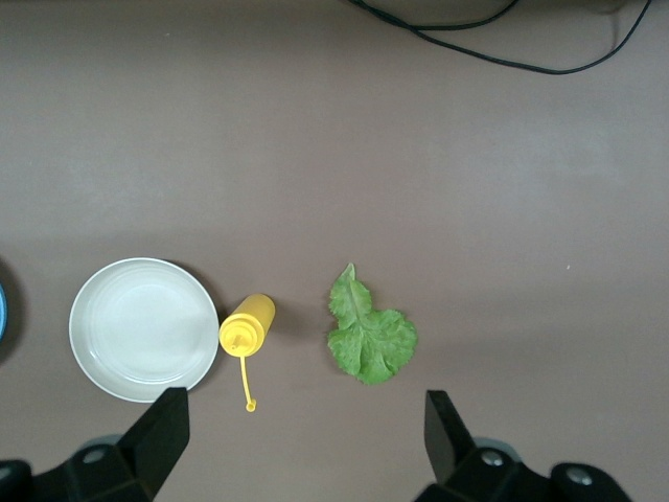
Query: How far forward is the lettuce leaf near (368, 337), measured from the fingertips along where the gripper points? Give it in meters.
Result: I'd say 0.391 meters.
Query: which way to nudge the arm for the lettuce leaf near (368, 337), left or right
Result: Right, judging by the image.
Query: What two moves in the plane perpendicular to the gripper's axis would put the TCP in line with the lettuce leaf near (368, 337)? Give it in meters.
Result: Go 0.058 meters to the right and 0.104 meters down.
